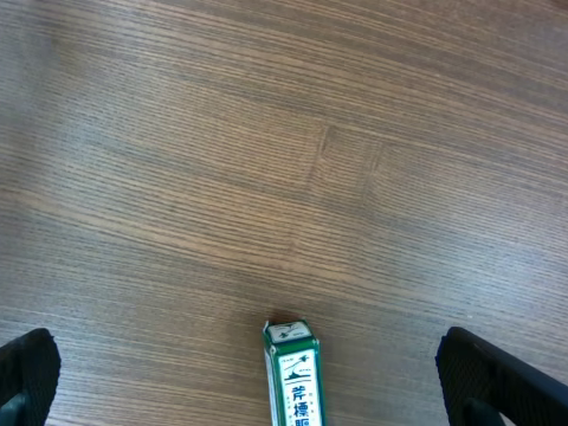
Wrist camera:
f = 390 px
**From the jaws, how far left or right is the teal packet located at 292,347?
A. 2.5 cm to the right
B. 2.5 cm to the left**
A

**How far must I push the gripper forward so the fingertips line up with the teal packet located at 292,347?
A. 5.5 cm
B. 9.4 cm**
B

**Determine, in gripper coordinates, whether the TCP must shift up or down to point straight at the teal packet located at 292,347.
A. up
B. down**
B

